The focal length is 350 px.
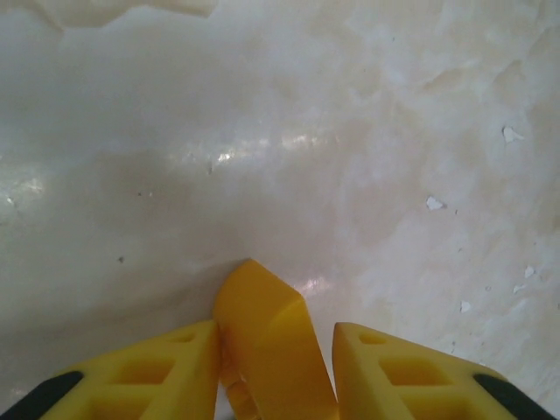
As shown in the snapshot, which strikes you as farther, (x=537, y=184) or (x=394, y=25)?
(x=537, y=184)

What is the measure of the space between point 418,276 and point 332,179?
59 mm

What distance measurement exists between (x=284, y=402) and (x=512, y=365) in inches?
6.28

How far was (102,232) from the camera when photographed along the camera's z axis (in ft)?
0.283

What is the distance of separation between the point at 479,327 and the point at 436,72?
11.9cm

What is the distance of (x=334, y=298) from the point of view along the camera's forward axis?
122mm

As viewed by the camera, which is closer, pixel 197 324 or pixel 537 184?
pixel 197 324

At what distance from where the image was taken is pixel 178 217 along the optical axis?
9.4 centimetres

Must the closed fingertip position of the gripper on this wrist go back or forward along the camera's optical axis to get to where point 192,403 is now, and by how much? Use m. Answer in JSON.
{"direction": "back", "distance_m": 0.027}

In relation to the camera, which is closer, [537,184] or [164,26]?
[164,26]

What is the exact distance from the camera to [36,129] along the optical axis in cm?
7.7

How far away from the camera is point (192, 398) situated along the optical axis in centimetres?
6.6

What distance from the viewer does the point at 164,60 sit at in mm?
86

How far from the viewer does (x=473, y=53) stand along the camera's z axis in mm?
132

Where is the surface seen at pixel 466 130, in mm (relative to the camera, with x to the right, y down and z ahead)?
(77, -33, 137)

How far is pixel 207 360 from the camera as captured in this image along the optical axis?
80 mm

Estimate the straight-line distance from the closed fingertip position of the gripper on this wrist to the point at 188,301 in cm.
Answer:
2.7

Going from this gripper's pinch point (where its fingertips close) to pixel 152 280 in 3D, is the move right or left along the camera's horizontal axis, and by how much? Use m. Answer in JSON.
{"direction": "left", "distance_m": 0.034}

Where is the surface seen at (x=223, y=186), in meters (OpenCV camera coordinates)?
(-0.014, -0.007, 0.098)

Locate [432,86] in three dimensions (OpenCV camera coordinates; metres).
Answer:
(0.058, -0.047, 0.126)

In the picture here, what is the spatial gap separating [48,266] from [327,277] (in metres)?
0.082

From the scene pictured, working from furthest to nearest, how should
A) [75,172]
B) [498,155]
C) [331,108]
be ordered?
[498,155] > [331,108] > [75,172]

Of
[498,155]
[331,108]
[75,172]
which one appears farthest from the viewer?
[498,155]

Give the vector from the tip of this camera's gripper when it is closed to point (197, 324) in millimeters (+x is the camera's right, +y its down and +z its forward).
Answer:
(-20, -6, -7)

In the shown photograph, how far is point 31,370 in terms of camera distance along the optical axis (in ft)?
0.276

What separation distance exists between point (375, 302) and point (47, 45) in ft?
0.414

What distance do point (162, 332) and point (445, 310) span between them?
11.9 cm
